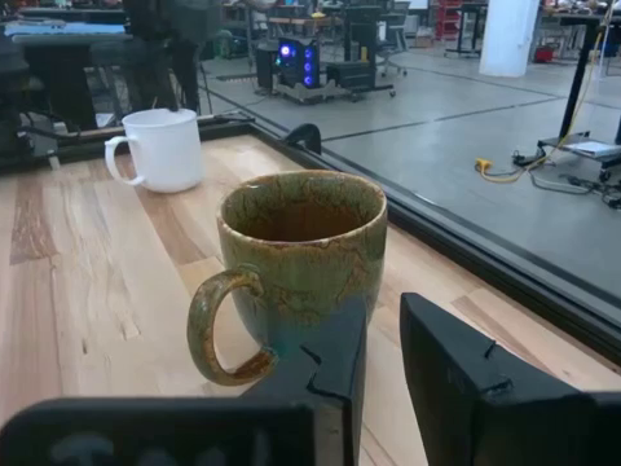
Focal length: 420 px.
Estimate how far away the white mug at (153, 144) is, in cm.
53.4
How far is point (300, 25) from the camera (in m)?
5.409
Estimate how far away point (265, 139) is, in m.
0.729
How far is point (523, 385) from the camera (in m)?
0.061
